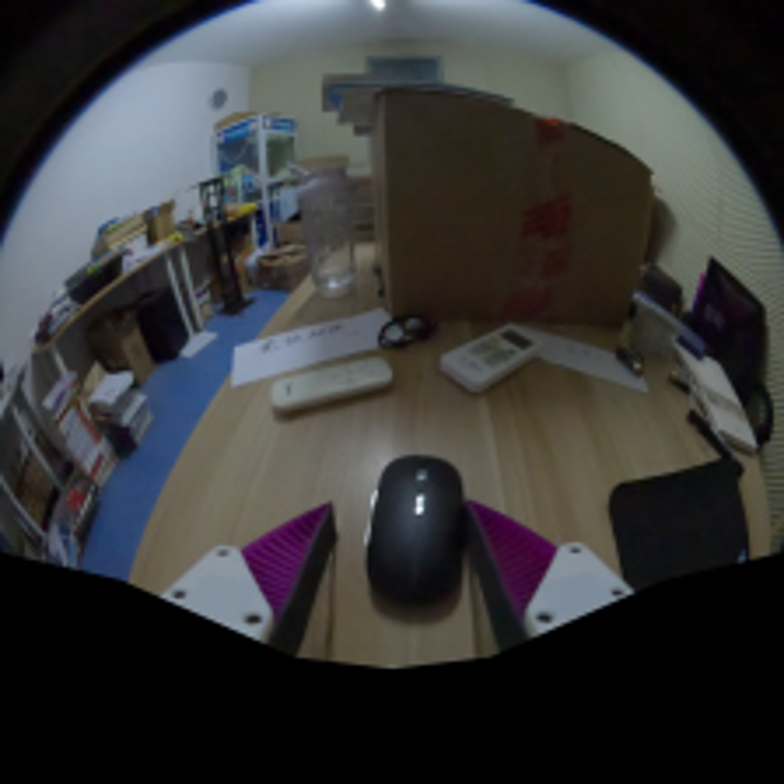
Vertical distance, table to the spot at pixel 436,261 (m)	0.09
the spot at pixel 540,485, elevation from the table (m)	0.00
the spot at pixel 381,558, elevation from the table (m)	0.03
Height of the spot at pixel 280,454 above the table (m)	0.00
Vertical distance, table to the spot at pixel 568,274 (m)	0.08
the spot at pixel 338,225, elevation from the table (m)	0.12
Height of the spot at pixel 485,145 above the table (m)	0.24
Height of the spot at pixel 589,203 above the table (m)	0.19
